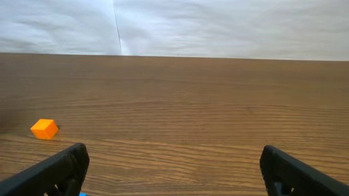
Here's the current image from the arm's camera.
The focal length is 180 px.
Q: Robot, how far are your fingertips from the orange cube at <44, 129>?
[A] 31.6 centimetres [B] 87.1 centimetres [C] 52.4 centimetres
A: A
